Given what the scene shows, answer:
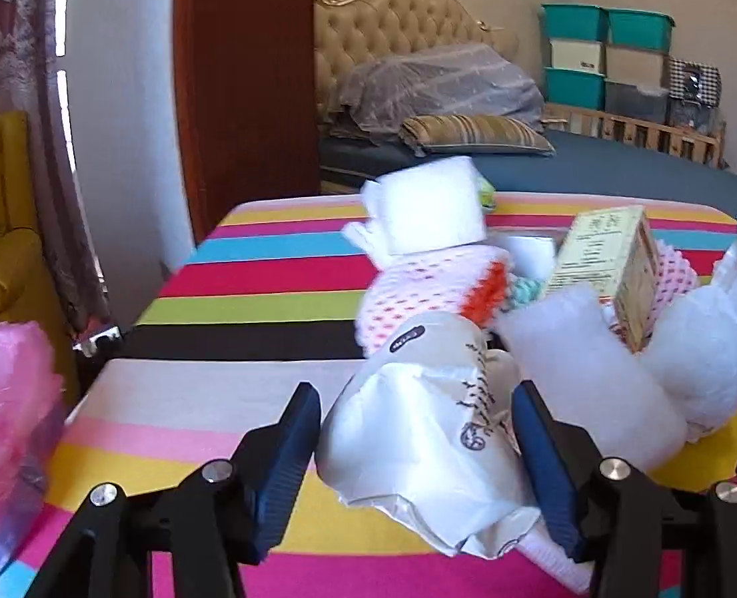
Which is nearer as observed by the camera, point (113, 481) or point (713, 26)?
point (113, 481)

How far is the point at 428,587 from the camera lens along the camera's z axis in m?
0.131

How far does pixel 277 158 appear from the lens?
28.74 inches

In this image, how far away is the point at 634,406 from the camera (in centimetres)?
15.1

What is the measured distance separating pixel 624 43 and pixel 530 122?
1548 mm

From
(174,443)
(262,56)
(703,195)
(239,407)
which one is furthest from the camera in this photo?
(703,195)

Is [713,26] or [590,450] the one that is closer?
[590,450]

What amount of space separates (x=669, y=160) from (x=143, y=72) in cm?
216.8

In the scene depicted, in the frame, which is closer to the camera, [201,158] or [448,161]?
[448,161]

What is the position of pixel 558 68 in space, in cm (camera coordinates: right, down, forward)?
(160.4, -202.7, 291.0)

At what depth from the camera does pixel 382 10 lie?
1855 mm

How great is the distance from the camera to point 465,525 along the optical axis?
0.085m

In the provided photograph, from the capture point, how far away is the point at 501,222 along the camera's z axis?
0.449 m

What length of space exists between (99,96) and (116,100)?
0.233 ft

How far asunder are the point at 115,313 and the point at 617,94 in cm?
367.7

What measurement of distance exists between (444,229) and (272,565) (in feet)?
0.643

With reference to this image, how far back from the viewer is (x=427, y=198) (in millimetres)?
232

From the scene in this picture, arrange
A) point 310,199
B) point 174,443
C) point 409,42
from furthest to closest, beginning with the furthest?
point 409,42 → point 310,199 → point 174,443

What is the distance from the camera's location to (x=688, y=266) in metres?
0.228

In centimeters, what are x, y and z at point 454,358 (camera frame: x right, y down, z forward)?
(2.3, 1.7, 11.1)

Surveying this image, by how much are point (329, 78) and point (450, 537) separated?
2.097m

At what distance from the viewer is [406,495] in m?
0.090

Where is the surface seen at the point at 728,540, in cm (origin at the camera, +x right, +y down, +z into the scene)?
(6.2, 4.5, 4.2)
